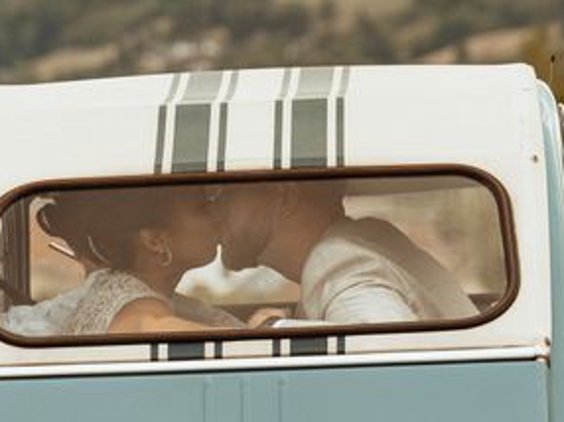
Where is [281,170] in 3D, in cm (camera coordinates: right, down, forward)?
(0, -10, 550)

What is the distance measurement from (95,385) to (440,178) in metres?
1.04

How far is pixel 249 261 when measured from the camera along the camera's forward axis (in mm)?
5775

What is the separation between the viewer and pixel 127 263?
18.7 ft

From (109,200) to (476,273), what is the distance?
37.3 inches

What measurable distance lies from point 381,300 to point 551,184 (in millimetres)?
509

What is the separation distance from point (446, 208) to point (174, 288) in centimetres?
72

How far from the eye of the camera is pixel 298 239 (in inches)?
225

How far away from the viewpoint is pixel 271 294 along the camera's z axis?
18.9 feet

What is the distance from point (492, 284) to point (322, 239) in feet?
1.65

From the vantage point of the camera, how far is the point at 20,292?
5862 mm

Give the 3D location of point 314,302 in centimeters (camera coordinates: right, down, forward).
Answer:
(8, 23, 560)

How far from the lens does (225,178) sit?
551 cm

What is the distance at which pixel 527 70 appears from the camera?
587 centimetres

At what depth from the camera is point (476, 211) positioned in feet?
18.2

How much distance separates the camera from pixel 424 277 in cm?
560

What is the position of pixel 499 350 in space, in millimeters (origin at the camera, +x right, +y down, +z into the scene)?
(503, 321, 5158)

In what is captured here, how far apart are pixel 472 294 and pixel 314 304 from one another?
16.0 inches
